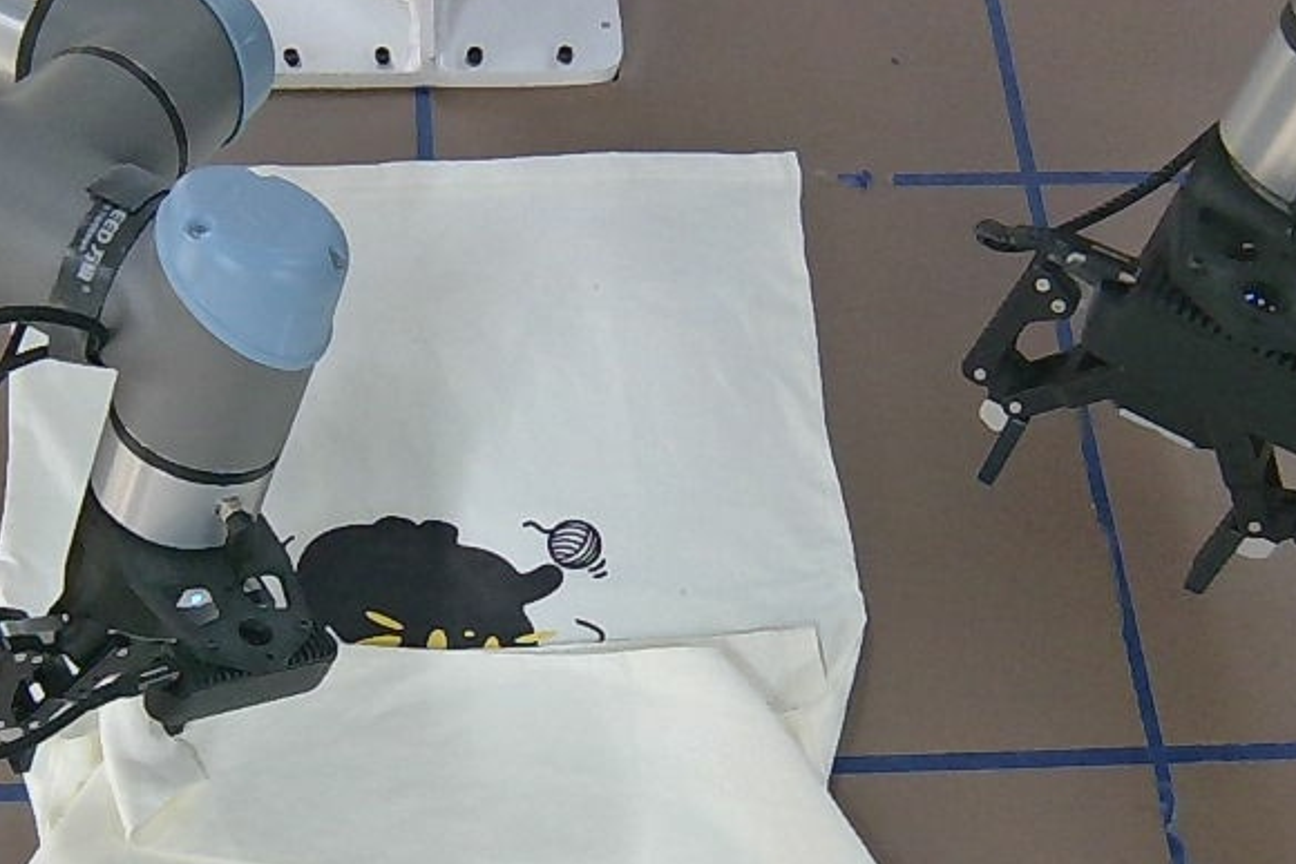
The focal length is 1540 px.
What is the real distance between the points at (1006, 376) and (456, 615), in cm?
36.9
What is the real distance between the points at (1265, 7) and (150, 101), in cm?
83.9
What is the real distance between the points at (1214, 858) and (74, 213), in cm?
66.5
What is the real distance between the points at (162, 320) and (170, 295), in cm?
1.2
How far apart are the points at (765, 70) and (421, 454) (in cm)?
38.3
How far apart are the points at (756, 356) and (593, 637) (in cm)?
21.9
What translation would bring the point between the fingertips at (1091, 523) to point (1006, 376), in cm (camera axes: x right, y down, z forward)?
-4.3, -5.7, -2.8
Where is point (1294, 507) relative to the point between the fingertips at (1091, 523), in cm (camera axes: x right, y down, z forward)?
5.8, -0.4, -5.2
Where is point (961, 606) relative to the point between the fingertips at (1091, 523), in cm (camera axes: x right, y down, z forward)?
1.7, 3.9, 25.6
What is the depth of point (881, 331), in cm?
97.0
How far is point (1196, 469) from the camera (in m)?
0.937
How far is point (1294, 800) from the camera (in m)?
0.850
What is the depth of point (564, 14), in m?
1.058
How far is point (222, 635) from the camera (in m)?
0.649
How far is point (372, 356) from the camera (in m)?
0.938
